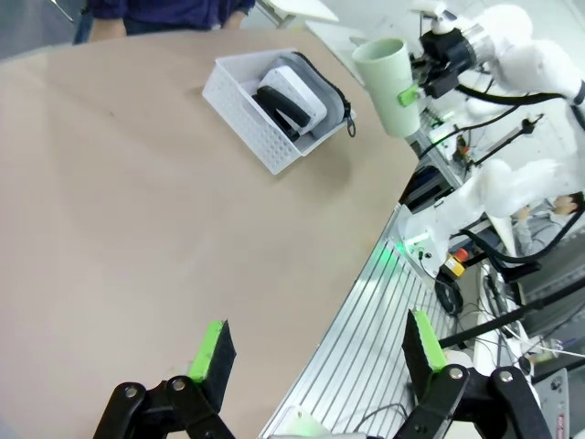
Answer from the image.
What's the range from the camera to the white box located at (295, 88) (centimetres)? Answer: 58.3 cm.
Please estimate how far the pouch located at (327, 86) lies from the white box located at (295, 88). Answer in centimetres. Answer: 7.6 cm.
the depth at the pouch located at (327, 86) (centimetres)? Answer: 61.7 cm.
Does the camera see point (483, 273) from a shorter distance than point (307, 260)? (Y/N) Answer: N.
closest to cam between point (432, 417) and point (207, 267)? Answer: Point (432, 417).
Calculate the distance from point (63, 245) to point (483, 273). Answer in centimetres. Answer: 125.7 cm.
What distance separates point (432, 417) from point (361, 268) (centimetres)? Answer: 51.6 cm.
